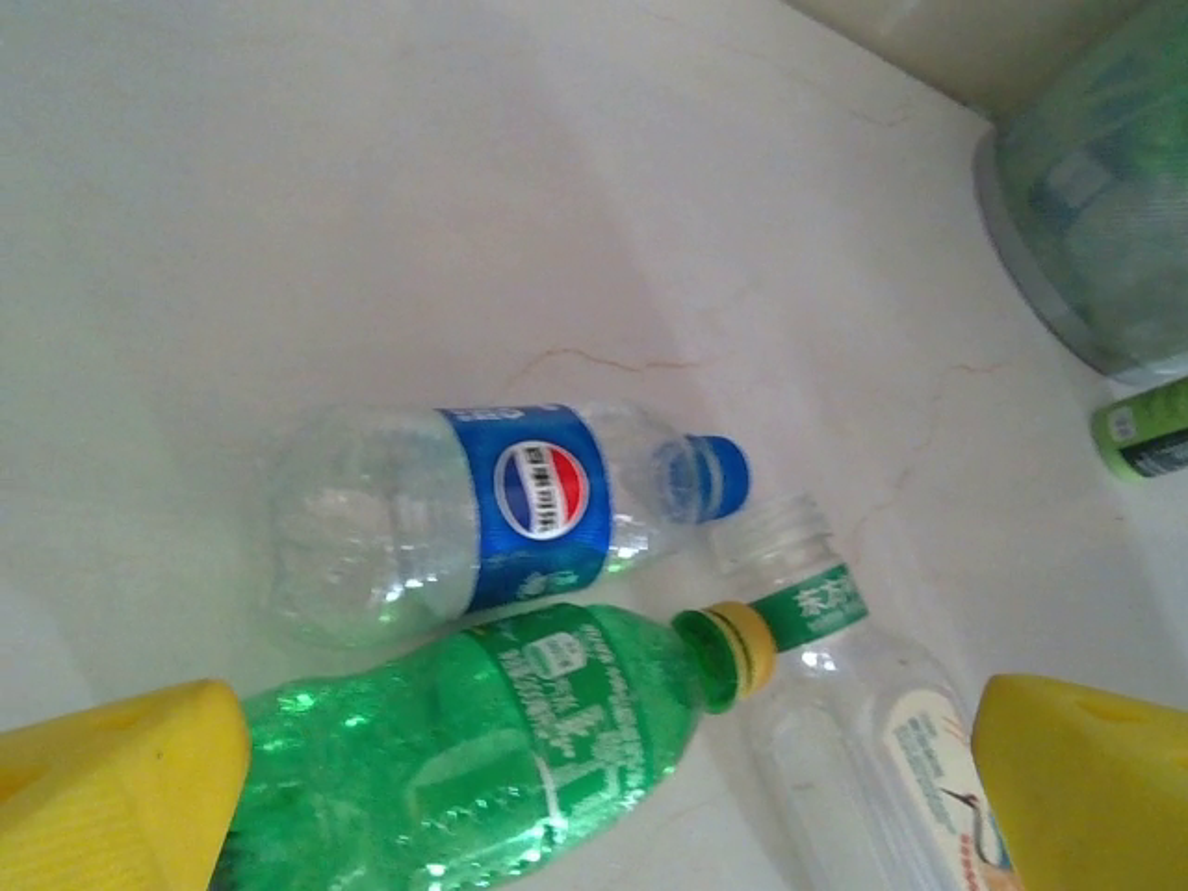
(1) Is it false or true that the blue-labelled bottle at (x=418, y=518) lies on the side of the small bottle at (x=856, y=728) opposite the left?
Solution: False
(2) Interpolating halfway from the blue-labelled bottle at (x=418, y=518) toward the small bottle at (x=856, y=728), is the new point to the right or left of where you started?
Solution: Right
(3) Working up from the photo's lower edge, would the green bottle at (x=448, y=769) be met sooner than the blue-labelled bottle at (x=418, y=518)?
Solution: Yes
